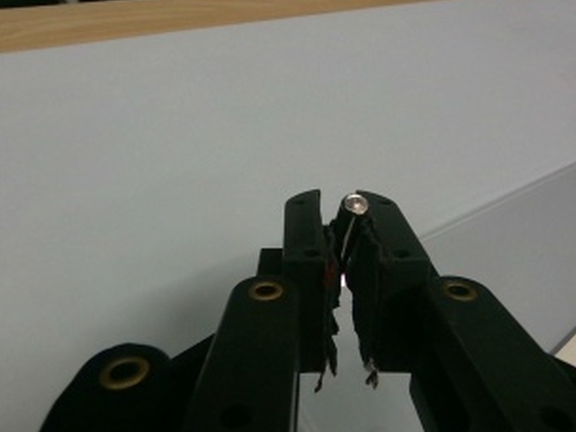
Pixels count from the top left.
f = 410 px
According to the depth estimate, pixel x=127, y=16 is 0.297 m from the camera.
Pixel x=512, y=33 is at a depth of 0.333 m.
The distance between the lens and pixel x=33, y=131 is 0.184 m.
